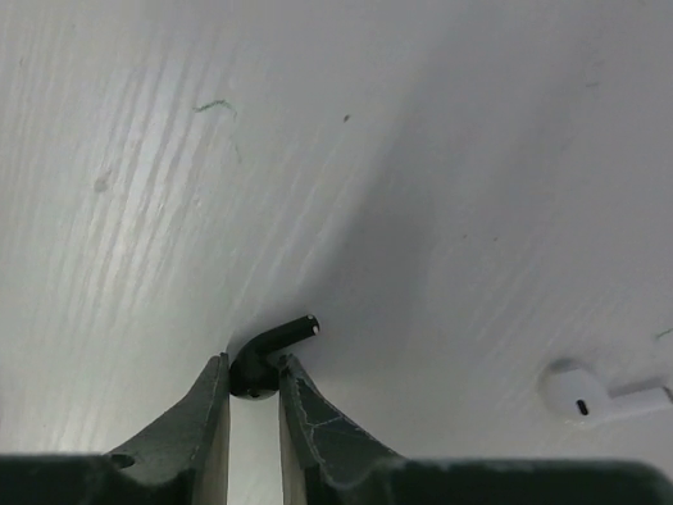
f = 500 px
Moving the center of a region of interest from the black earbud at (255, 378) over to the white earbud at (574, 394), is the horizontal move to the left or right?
right
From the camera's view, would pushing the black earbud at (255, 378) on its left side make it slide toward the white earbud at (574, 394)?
yes
